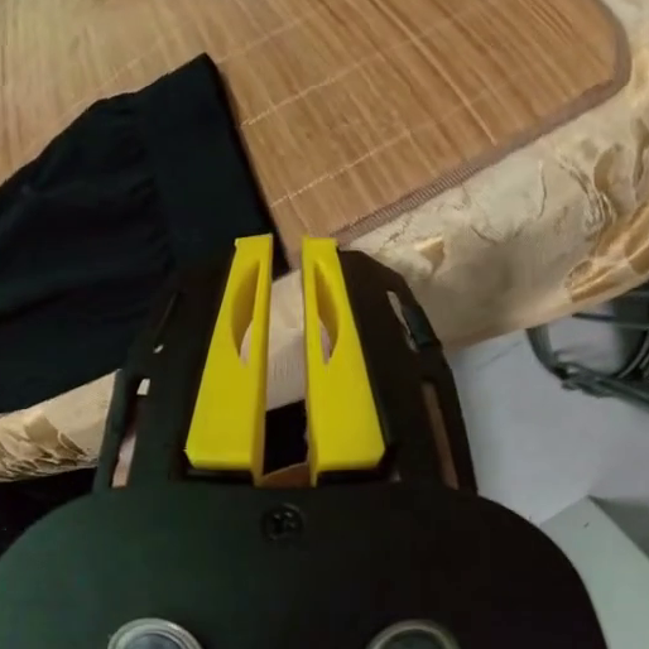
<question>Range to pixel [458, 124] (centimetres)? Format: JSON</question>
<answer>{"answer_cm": 25.5}</answer>
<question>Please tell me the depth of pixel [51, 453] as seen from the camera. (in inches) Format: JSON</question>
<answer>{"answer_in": 14.9}</answer>
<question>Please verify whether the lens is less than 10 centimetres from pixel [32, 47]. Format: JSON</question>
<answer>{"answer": false}</answer>
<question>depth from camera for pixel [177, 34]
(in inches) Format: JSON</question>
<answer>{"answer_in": 11.2}</answer>
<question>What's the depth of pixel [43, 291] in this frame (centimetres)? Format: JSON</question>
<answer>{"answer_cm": 30.8}</answer>
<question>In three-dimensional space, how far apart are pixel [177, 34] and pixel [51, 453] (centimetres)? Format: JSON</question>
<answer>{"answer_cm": 56.1}</answer>
